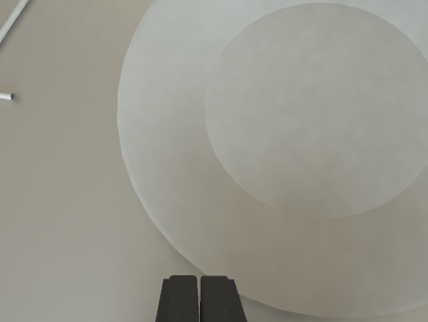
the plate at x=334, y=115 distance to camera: 25.2 centimetres
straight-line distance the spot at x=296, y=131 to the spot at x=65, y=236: 13.4 centimetres
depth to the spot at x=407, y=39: 25.7 centimetres
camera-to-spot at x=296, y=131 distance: 25.1 centimetres
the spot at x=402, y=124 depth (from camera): 24.8 centimetres
